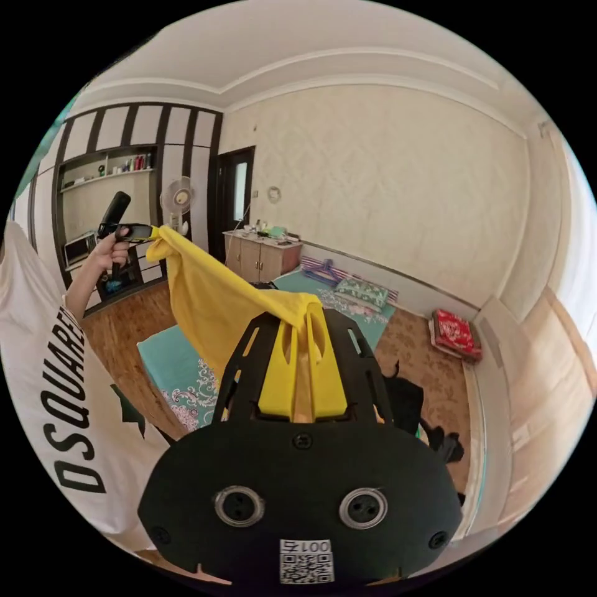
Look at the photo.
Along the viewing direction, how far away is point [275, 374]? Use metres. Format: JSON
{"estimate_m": 0.07}
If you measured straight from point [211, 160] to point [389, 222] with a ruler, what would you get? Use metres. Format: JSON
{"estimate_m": 3.07}
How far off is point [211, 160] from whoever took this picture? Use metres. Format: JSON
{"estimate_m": 2.22}
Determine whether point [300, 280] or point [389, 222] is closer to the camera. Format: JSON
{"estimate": "point [389, 222]"}
